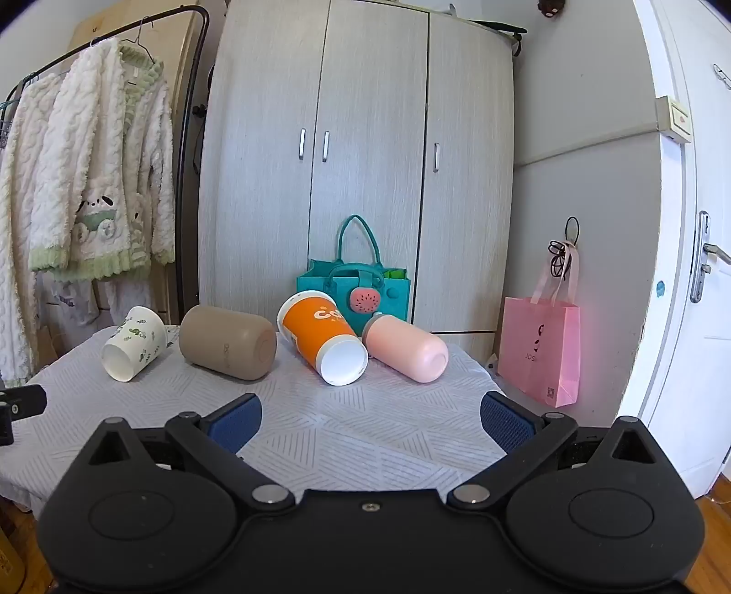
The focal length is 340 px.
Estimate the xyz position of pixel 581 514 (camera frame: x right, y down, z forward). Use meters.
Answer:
(0.038, 0.035, 0.044)

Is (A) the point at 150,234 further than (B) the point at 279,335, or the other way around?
(A) the point at 150,234

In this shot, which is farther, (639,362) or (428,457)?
(639,362)

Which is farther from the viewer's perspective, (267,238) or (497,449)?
(267,238)

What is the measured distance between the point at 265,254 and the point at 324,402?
2.510 feet

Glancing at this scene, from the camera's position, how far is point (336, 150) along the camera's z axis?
0.954 meters

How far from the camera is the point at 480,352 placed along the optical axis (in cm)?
125.9

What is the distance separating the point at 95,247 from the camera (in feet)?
1.961

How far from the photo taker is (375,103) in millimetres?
931

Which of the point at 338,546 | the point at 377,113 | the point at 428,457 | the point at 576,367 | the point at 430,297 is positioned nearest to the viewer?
the point at 338,546

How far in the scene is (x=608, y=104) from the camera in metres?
0.585

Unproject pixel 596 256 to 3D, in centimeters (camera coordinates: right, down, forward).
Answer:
(58.9, -15.9, 72.1)

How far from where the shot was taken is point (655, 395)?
1.957ft

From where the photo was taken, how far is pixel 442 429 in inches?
12.23

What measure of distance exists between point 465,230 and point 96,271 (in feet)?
3.646

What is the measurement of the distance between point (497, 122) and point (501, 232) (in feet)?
1.366

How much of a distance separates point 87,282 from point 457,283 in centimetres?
137.9

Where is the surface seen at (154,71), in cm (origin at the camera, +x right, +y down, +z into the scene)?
(-61.8, -71.3, 63.8)

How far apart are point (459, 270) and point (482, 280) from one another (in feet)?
0.347

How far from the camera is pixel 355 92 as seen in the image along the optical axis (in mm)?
908

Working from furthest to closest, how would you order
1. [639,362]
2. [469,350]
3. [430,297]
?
[469,350] > [430,297] > [639,362]

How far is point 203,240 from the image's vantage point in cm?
94.7

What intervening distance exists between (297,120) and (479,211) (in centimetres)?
67.9
